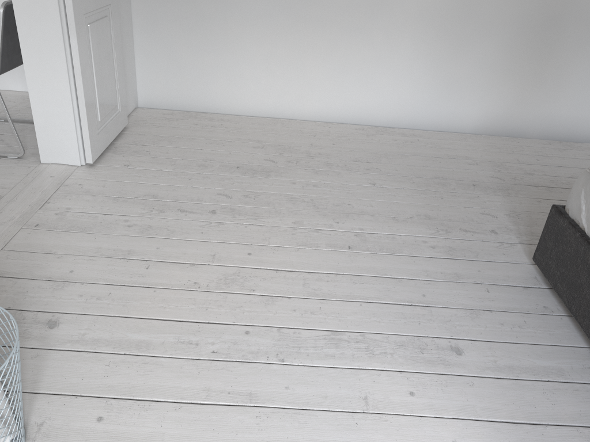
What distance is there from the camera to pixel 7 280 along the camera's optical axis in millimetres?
1902

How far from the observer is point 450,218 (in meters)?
2.61

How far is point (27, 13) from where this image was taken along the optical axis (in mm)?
2414

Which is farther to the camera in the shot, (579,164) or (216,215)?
(579,164)

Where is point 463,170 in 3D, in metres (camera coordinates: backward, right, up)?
(-3.19, 1.05, 0.31)

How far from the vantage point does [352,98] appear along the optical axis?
3753 mm

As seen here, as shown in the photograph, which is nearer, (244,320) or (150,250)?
(244,320)

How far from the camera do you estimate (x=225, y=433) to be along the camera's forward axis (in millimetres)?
1408

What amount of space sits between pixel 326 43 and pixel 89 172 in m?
1.84

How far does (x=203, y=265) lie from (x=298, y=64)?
2.05m

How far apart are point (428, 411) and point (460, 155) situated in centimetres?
223

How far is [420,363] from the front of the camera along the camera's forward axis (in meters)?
1.70

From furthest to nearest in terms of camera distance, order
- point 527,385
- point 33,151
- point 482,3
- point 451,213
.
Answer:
point 482,3 > point 33,151 > point 451,213 > point 527,385

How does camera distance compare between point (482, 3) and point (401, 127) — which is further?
point (401, 127)

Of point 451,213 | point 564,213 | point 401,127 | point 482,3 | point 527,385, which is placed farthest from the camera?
point 401,127

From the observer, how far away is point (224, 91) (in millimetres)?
3732

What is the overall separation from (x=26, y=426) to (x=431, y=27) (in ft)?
10.8

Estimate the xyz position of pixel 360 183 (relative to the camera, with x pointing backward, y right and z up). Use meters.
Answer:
(-2.90, 0.37, 0.20)

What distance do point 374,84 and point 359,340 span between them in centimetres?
241

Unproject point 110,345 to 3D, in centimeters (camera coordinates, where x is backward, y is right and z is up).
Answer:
(-166, -60, -41)

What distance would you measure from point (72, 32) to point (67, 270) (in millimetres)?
1197

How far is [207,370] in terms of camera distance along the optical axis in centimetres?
160

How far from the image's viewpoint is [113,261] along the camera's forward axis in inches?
81.0
